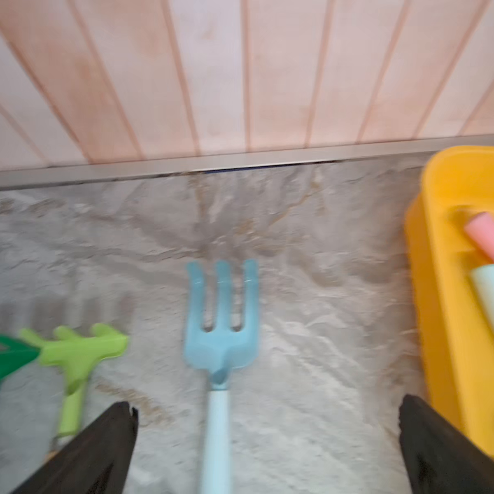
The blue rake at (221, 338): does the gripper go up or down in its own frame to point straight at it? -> down
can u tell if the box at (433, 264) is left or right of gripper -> right
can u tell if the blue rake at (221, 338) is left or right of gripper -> left
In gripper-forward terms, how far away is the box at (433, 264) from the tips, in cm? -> 11.8
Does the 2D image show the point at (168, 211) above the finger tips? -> yes
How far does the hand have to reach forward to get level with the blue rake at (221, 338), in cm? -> 12.2
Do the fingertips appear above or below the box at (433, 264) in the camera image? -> below
